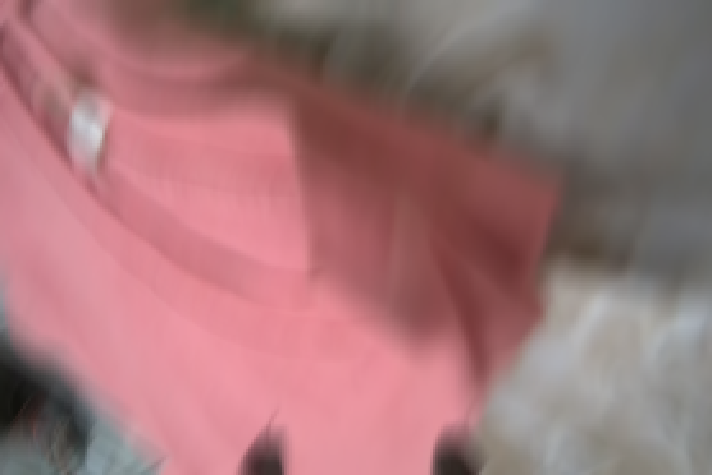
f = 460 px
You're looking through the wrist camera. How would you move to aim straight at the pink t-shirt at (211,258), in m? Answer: 0.052 meters left; 0.003 meters up
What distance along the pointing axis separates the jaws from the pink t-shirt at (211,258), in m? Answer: roughly 0.069 meters
